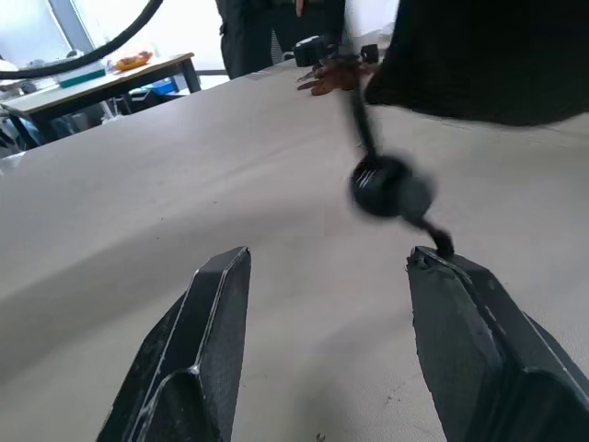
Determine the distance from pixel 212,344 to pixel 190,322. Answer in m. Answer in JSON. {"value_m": 0.006}
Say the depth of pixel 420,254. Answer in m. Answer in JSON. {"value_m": 0.097}
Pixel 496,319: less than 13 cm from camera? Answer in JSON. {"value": true}
